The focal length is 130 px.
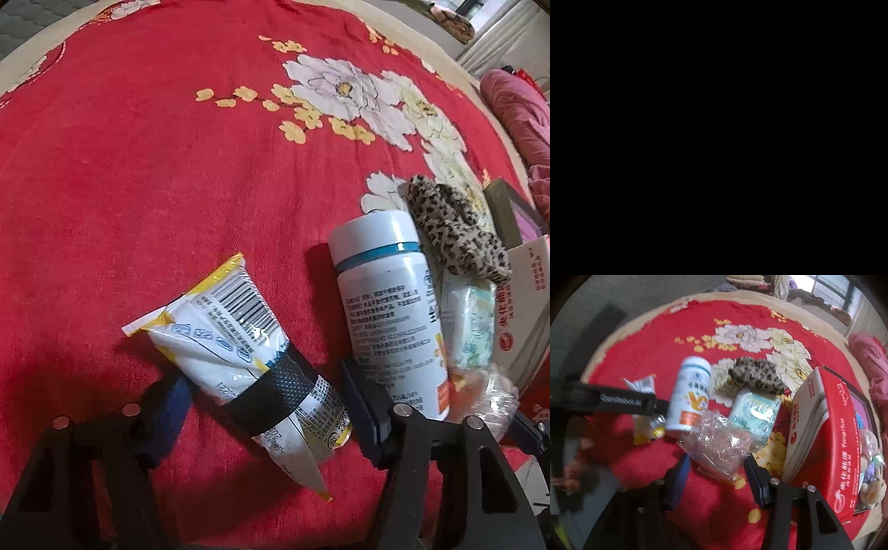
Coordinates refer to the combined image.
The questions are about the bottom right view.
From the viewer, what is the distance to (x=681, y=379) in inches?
5.97

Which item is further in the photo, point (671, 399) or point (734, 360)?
point (734, 360)

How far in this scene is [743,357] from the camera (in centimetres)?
20.2

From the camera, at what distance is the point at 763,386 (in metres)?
0.151

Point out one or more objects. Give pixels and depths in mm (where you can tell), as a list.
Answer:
- pale green tissue pack (754, 412): 152 mm
- leopard-print cloth (757, 376): 148 mm
- crumpled clear plastic bag (719, 444)

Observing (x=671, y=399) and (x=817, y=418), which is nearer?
(x=817, y=418)

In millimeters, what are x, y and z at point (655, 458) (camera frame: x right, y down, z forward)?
(-80, 45, 146)

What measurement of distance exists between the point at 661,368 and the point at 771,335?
31.6 centimetres

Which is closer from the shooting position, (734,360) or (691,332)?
(734,360)

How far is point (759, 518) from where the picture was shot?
0.364 feet

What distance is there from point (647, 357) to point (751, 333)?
27.9 centimetres

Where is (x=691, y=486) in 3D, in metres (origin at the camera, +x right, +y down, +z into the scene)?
(-0.029, 0.070, 0.129)

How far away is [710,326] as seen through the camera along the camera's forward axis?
305 mm

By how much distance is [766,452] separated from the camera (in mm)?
154

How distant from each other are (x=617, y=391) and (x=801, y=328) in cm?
62.7

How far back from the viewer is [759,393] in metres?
0.161

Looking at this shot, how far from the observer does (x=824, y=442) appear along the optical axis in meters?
0.083

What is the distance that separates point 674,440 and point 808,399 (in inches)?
6.86
